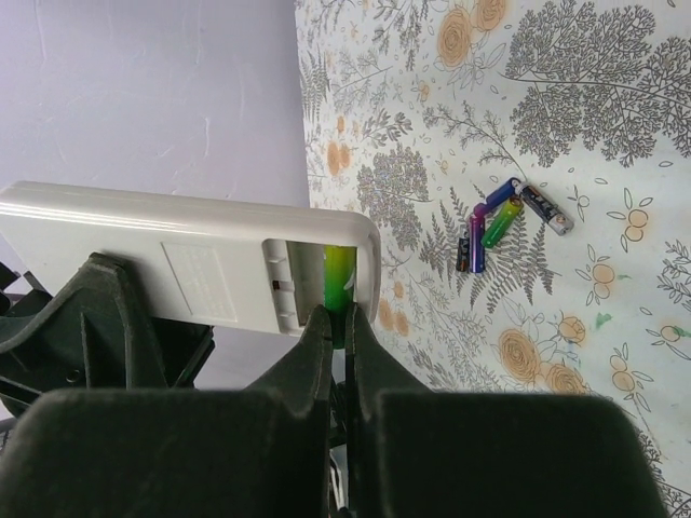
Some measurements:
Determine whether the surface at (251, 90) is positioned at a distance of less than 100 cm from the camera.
Yep.
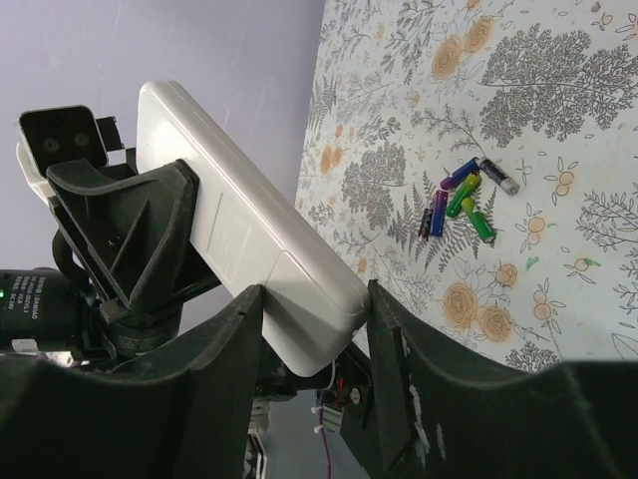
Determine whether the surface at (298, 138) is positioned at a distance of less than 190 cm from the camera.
Yep.
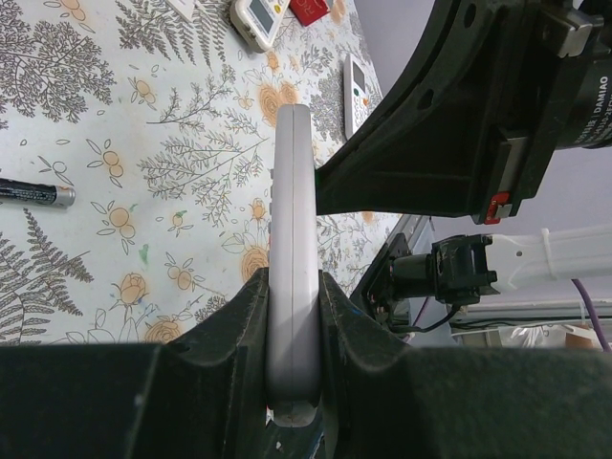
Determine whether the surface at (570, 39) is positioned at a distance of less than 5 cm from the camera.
Nope.
